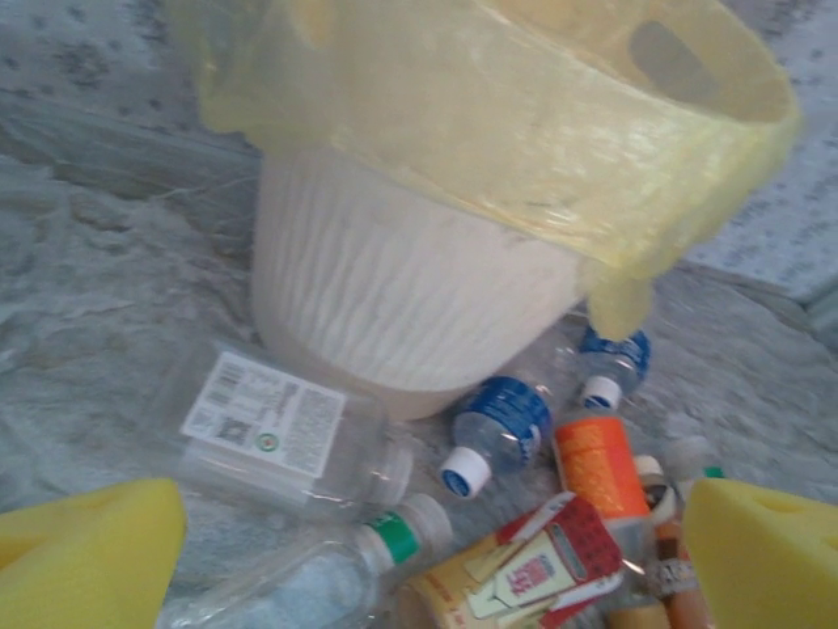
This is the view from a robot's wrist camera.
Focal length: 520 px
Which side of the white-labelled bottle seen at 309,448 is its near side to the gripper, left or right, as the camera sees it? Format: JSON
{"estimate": "right"}

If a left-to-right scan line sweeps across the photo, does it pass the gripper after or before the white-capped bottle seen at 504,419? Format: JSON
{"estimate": "before"}

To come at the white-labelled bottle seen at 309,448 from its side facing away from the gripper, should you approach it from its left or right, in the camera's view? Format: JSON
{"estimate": "left"}

